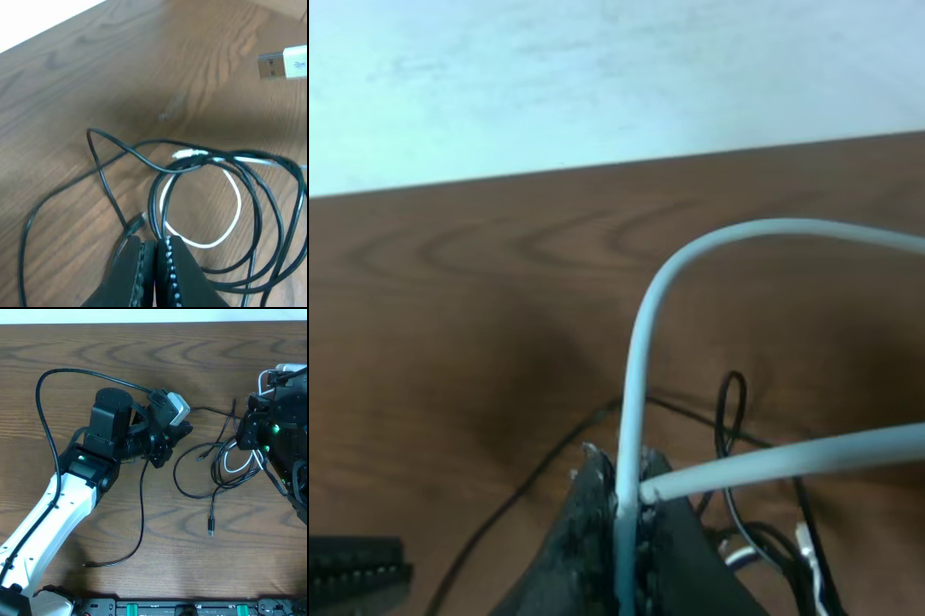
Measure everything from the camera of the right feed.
depth of pixel (773, 396):
42cm
depth of pixel (736, 84):
49cm
depth of pixel (850, 158):
52cm
depth of pixel (588, 384):
46cm
depth of pixel (869, 581):
34cm
